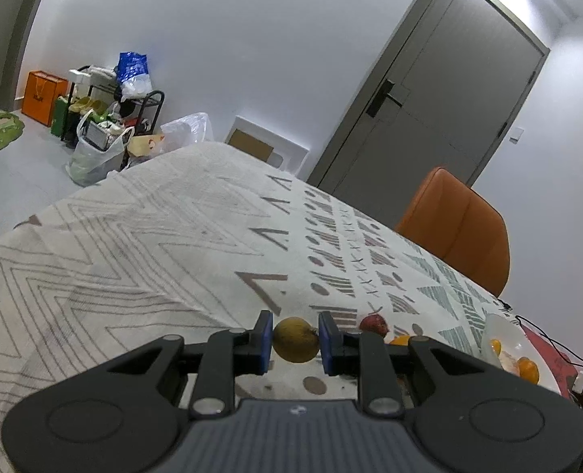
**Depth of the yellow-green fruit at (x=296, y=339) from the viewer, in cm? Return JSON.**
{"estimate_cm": 12.7}

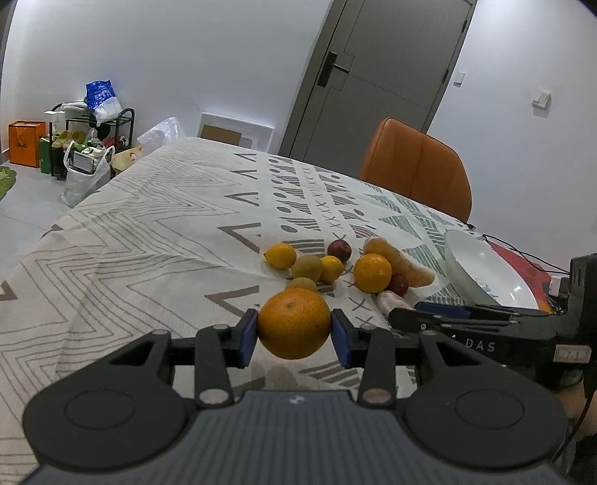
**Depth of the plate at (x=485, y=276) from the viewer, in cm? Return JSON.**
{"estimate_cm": 39.1}

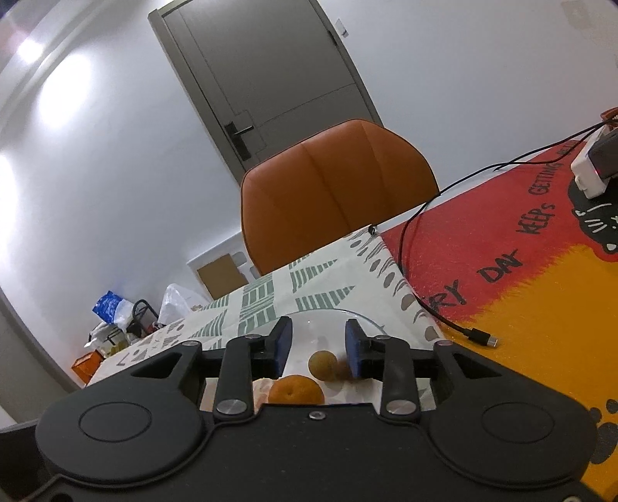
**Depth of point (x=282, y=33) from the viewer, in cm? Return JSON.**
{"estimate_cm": 124.8}

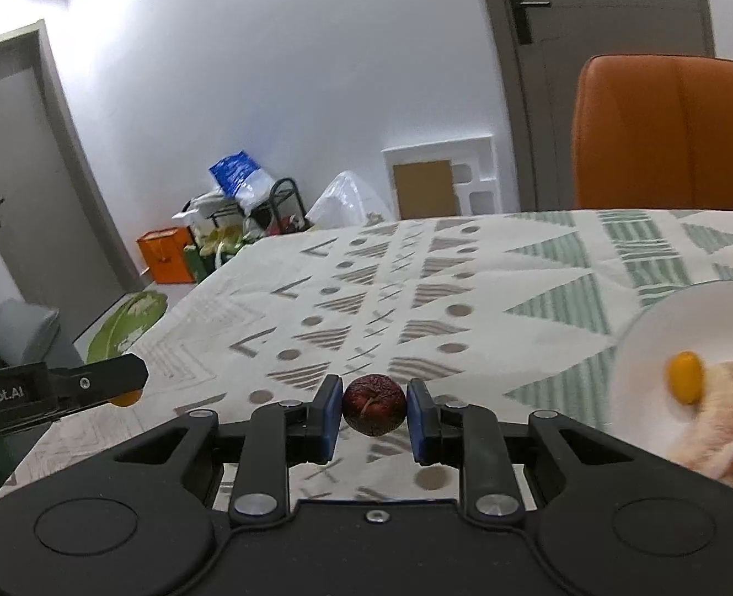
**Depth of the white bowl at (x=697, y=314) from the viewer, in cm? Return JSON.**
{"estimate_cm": 18.8}

